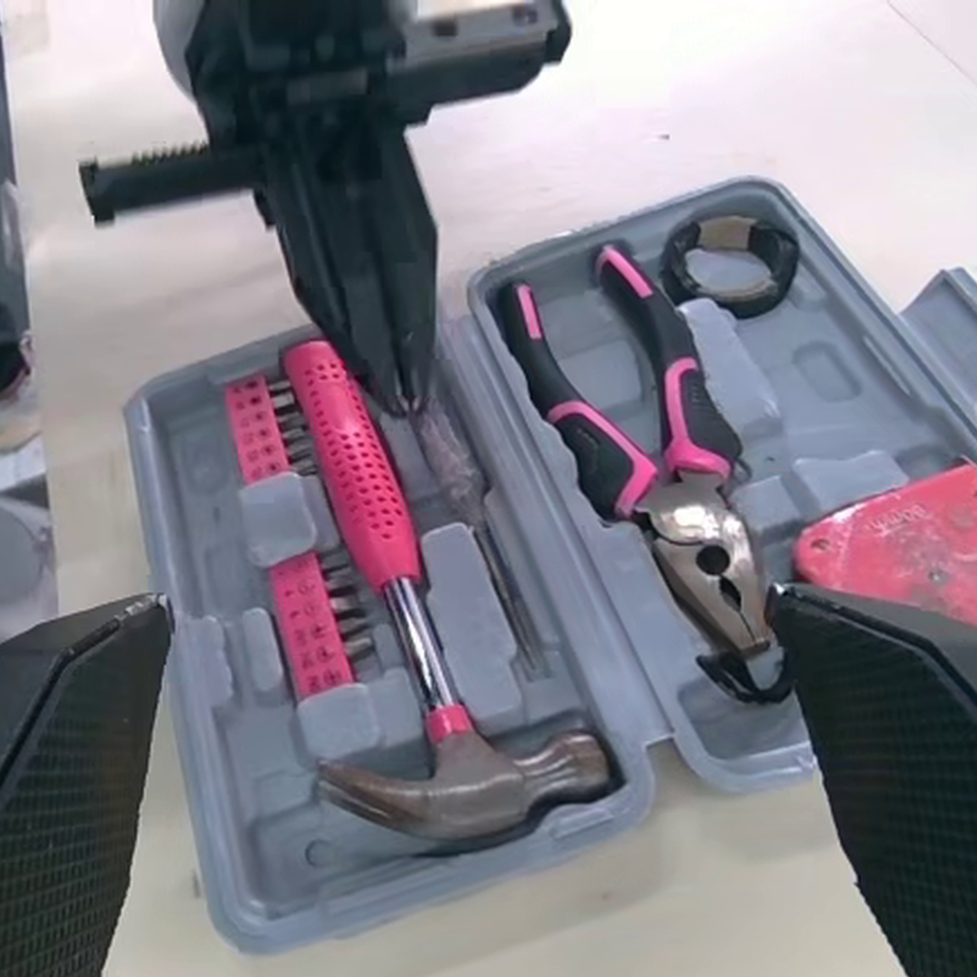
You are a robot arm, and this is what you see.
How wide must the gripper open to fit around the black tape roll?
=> 1.7 inches
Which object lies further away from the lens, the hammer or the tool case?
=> the tool case
